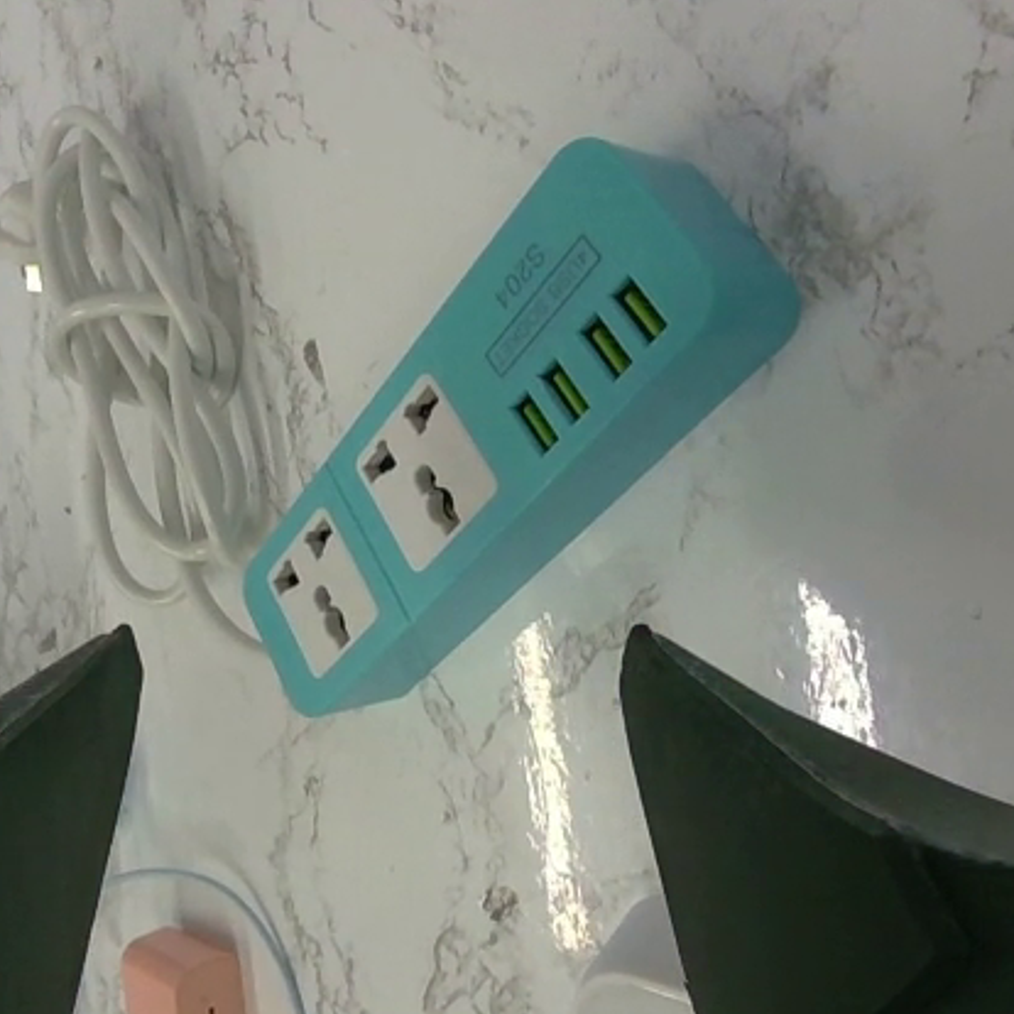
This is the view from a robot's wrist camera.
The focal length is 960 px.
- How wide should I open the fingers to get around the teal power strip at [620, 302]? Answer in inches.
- 2.2 in
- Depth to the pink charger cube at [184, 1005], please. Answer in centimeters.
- 33.4 cm
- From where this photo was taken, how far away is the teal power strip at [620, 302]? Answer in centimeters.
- 17.8 cm
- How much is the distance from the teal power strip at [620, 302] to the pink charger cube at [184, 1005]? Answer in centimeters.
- 28.6 cm
